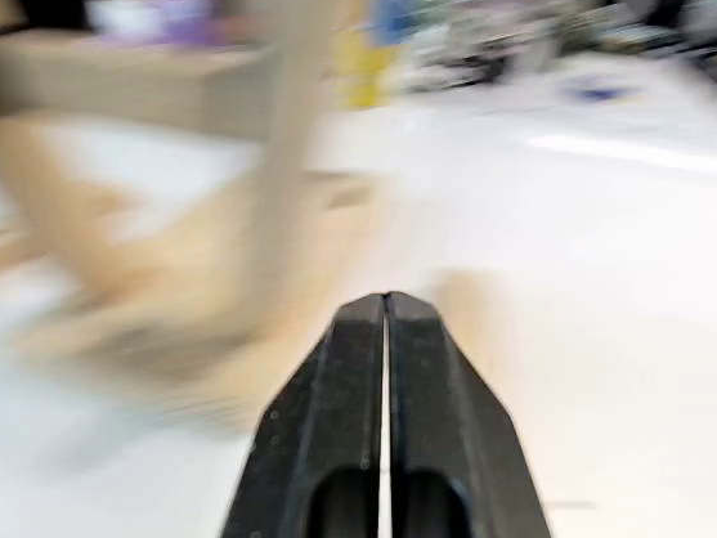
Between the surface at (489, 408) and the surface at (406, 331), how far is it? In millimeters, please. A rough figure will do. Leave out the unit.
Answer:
20
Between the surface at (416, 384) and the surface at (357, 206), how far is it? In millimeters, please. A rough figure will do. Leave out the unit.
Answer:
274
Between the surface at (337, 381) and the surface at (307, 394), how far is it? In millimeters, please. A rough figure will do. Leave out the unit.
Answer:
5
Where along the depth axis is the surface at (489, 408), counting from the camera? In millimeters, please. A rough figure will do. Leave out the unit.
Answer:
61
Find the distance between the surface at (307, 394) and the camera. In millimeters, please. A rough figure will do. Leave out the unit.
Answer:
63
